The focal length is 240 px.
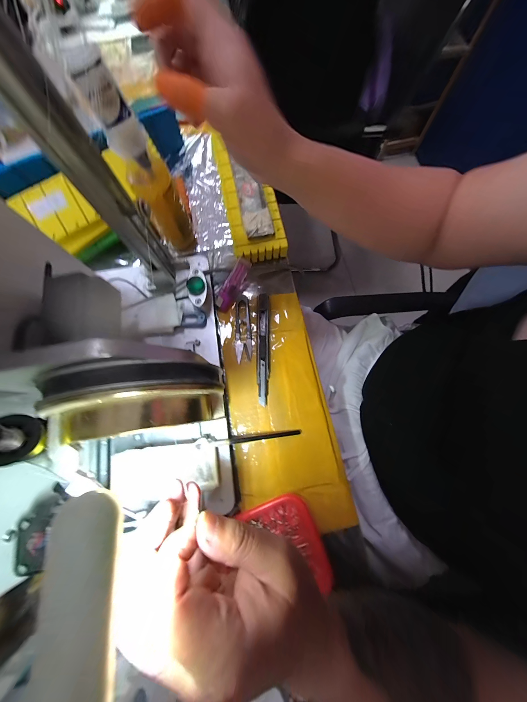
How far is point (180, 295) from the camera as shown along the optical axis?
1.124 feet

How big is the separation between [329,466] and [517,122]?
1.88 m

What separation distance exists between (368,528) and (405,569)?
3.20 inches

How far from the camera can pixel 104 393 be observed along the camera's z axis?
12.2 centimetres

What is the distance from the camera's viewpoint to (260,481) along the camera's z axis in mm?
295

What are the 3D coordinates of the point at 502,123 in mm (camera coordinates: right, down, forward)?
(1161, -1105, 1157)

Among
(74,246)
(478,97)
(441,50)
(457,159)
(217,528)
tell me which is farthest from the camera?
(457,159)

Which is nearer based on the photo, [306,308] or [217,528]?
[217,528]

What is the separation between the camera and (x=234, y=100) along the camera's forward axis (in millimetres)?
179

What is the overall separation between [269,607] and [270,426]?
7.26 inches

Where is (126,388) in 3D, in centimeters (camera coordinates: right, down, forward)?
(-7.1, 2.0, 12.4)

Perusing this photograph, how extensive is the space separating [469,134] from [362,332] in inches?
61.93

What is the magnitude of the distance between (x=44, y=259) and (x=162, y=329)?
152mm

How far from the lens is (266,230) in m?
0.35

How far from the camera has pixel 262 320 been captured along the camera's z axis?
0.34 meters

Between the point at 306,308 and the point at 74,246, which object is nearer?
the point at 74,246

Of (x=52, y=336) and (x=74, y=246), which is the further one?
(x=74, y=246)

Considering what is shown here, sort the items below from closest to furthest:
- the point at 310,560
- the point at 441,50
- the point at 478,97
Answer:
the point at 310,560, the point at 441,50, the point at 478,97

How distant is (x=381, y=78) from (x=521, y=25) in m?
0.95

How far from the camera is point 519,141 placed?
1217 mm

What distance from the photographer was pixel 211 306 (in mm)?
342

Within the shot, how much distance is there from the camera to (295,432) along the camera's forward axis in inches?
11.83

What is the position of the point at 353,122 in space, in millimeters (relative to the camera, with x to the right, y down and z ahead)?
(228, -575, 600)
